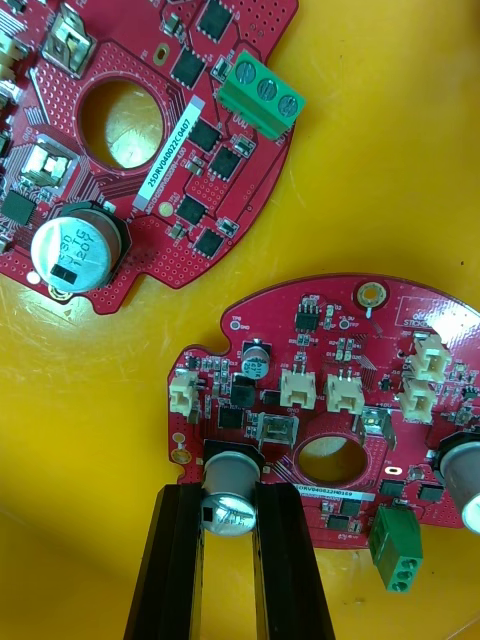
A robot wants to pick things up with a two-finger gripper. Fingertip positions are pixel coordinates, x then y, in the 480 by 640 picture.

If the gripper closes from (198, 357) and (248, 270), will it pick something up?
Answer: No

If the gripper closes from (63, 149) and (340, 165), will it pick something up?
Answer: No

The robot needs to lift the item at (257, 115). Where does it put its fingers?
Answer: [[216, 167], [303, 28]]

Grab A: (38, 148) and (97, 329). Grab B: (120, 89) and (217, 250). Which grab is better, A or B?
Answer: A

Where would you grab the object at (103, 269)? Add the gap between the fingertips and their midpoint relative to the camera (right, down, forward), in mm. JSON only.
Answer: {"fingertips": [[25, 171], [145, 305]], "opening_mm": 38, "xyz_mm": [-32, -15, 88]}

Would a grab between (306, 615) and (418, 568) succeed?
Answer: No

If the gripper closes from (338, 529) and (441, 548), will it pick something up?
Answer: Yes

